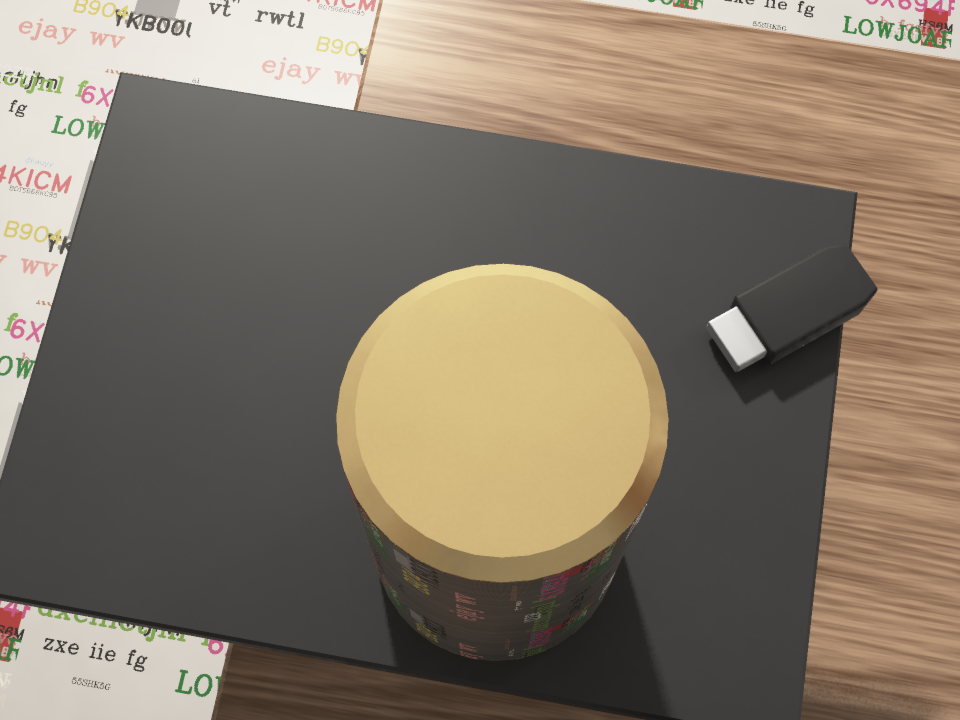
What's nearer the camera in this picture, the can @ [500, 454] or the plug @ [793, 307]?
the can

Taking the point at [524, 167] as the reference, how far behind it is the point at [62, 618] in depth? Use centimeters. No need to be exact.
77 centimetres

is the point at [80, 606] further away than 90 centimetres from cam
Answer yes or no.
no

Check whether the point at [353, 176] lies at a greater depth than the point at [831, 480]. Answer yes or no.
no

Measure how far the point at [80, 606] and the can @ [500, 454] are from each other. Use centimeters. No need to be exact.
17 centimetres

